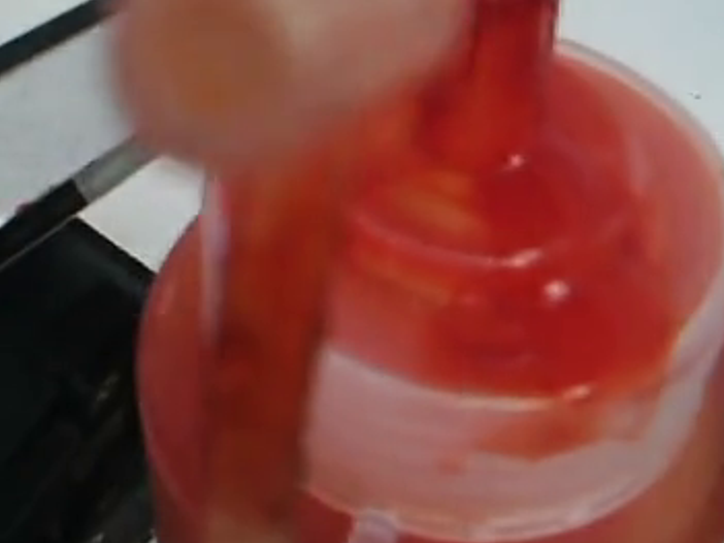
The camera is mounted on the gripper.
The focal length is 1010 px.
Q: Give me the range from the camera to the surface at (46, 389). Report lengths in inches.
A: 7.6 in
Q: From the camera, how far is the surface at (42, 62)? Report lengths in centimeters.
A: 17.5 cm
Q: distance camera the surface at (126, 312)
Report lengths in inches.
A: 7.9 in
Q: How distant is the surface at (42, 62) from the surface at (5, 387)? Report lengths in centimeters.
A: 6.2 cm
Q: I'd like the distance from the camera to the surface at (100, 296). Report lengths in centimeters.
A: 20.1 cm
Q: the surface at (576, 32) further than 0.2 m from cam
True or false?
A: true
